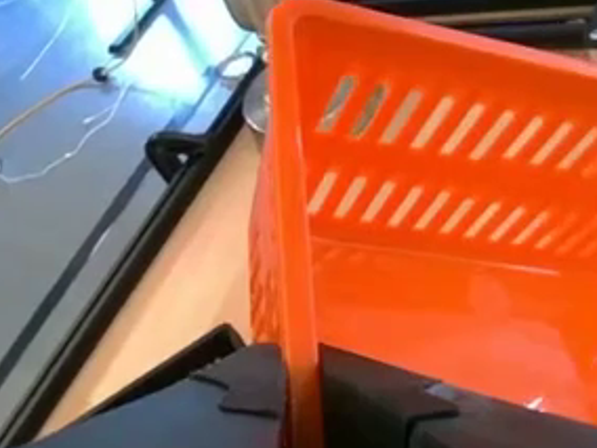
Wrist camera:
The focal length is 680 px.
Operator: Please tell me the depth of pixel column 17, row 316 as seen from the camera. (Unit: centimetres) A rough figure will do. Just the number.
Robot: 205
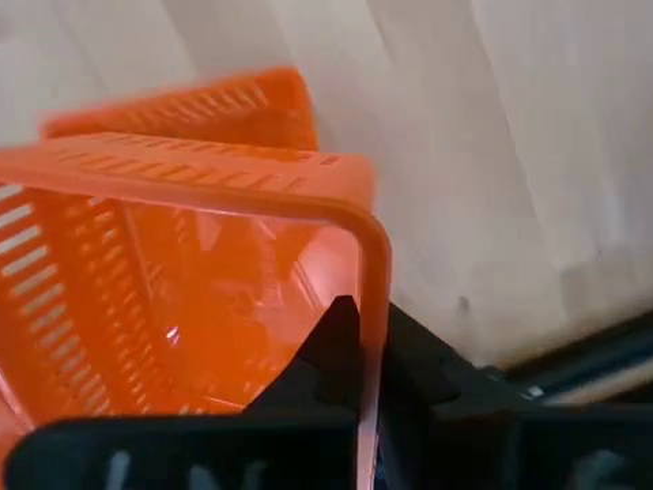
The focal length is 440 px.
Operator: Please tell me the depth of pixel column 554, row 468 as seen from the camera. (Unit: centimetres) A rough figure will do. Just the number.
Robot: 4
